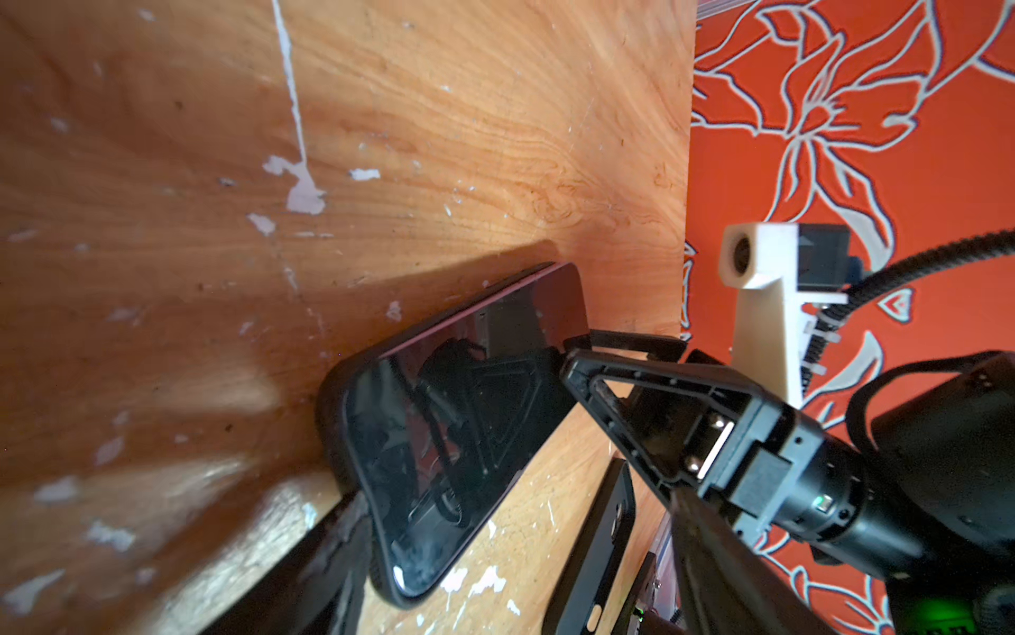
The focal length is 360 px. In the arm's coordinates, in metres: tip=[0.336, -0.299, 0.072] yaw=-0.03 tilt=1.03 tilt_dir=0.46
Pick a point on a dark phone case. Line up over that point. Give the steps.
Dark phone case: pixel (583, 585)
Where the gripper would land: (426, 475)
Error right in the picture ≈ 0.163 m
Error up in the picture ≈ -0.152 m
Picture right, in the arm's axes = (cos(yaw), sin(yaw)) = (cos(-0.03), sin(-0.03)) = (1.000, -0.030)
Picture up, in the arm's axes = (-sin(yaw), cos(yaw)) = (0.030, 1.000)
Move = error right · picture right + error up · picture up = 0.163 · (1.000, -0.030) + (-0.152) · (0.030, 1.000) = (0.158, -0.157) m
New position = tip + move = (0.336, -0.299) + (0.158, -0.157) = (0.494, -0.456) m
Length of the move = √(0.158² + (-0.157)²) = 0.223 m
Lined up before the move (within 0.02 m)? 0.223 ≥ 0.02, so no
